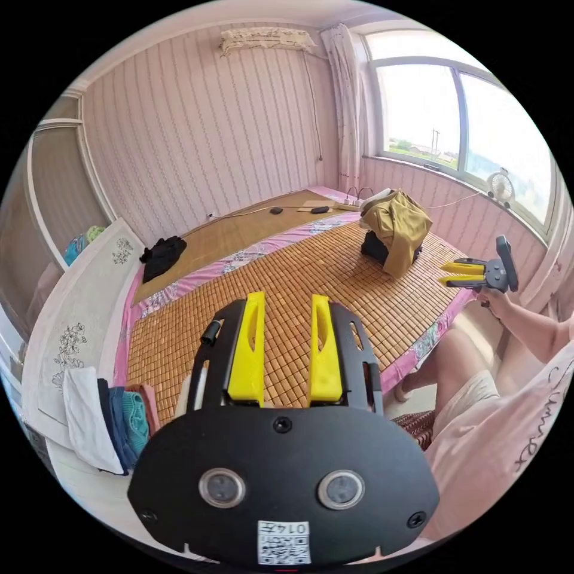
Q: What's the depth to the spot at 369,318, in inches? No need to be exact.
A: 24 inches
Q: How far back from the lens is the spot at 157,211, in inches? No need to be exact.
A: 53 inches
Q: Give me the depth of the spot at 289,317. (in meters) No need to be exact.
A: 0.68 meters
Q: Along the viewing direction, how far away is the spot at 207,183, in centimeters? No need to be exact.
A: 143 centimeters
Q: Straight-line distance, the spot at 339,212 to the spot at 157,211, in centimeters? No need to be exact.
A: 183 centimeters
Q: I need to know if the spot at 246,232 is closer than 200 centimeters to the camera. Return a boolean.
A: True
